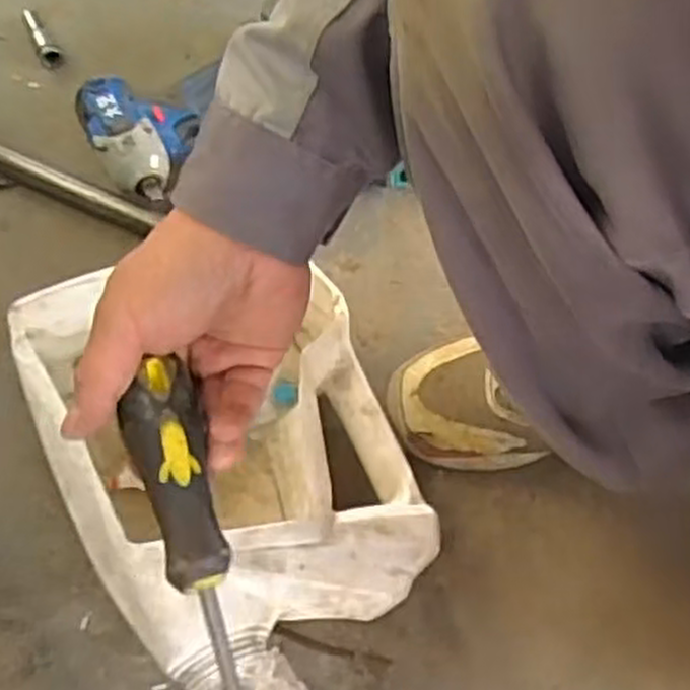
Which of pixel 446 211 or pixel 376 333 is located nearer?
pixel 446 211

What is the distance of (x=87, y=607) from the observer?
1.868 ft

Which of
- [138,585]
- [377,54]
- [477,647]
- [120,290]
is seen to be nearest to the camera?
[377,54]

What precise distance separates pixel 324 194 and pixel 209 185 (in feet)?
0.160

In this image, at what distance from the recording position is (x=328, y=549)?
1.655 feet

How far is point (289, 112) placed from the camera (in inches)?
13.21

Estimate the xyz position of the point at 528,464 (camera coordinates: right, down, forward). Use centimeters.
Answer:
(13.5, 8.7, 59.4)

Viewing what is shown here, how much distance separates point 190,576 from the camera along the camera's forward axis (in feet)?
1.147

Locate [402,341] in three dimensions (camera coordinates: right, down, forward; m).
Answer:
(0.048, -0.004, 0.660)

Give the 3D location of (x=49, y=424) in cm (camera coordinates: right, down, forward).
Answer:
(-18.7, 5.0, 53.9)

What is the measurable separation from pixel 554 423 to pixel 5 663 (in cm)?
38.6

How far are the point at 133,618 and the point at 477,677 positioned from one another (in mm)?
219

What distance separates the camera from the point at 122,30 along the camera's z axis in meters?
0.841

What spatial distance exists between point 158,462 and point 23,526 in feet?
0.954

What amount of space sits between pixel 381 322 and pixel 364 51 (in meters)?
0.371

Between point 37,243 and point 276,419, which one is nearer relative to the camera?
point 276,419

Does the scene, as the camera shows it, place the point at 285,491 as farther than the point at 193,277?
Yes

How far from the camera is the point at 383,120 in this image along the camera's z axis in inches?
13.47

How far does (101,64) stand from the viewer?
821 millimetres

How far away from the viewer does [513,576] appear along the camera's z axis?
56.6 cm

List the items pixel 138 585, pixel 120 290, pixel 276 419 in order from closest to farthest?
pixel 120 290 < pixel 138 585 < pixel 276 419

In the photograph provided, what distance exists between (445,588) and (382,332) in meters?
0.207

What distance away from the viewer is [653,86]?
0.212 m
